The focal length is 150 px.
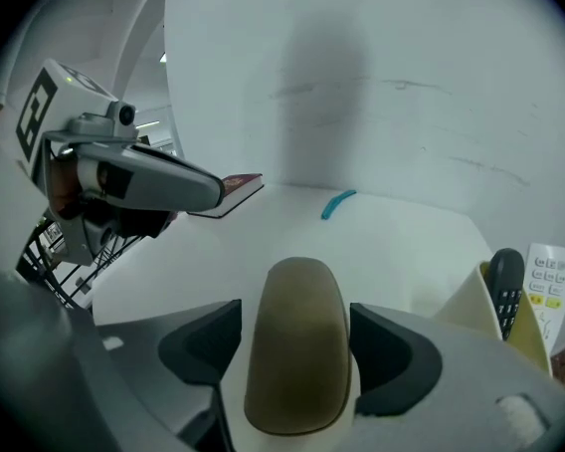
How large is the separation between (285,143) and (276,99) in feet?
0.441

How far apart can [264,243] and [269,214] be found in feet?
0.328

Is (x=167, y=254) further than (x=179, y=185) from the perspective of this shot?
Yes

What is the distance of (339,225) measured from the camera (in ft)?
0.908

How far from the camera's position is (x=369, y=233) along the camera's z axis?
0.244 metres

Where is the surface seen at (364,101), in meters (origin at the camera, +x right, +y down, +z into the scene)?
(0.180, -0.290, 0.260)

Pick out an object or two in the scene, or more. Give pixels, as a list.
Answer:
- wall (394, 101)
- glasses case (300, 344)

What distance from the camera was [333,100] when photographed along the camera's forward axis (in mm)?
294

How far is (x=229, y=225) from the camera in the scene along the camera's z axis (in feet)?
1.102

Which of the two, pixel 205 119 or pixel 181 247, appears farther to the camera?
pixel 205 119

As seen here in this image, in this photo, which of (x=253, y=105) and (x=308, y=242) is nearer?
(x=308, y=242)

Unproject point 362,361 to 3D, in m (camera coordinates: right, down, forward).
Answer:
(0.042, 0.074, 0.057)

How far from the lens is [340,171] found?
38.1cm

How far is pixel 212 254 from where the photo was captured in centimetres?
26.5

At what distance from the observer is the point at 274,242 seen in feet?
0.874

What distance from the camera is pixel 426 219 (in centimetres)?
24.4

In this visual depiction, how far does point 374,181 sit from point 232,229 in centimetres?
36.8

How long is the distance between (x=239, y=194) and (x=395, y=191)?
41.7 cm
